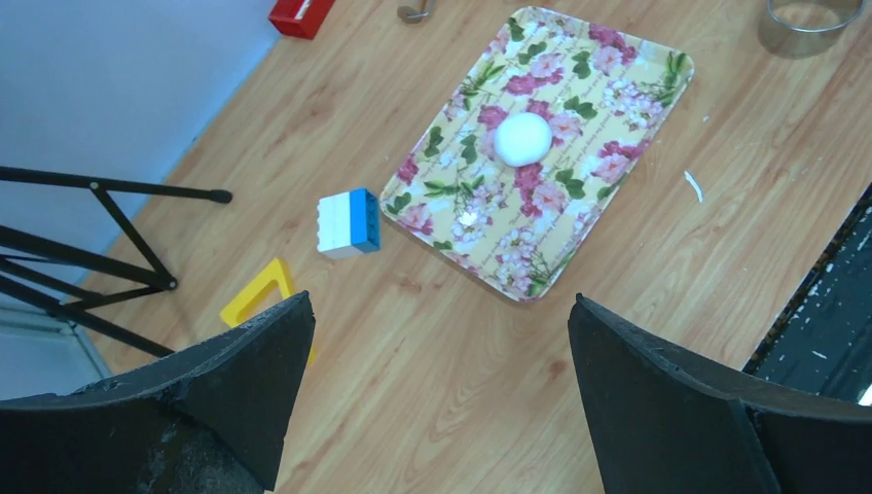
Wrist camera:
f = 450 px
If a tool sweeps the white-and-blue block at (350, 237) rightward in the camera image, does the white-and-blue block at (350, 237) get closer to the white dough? yes
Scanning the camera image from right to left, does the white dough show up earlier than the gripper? yes
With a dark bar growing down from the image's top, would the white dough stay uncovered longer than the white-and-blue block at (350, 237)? no
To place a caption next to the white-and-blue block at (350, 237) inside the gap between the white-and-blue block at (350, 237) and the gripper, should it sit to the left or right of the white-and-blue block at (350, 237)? right
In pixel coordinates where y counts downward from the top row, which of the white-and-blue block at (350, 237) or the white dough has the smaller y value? the white dough
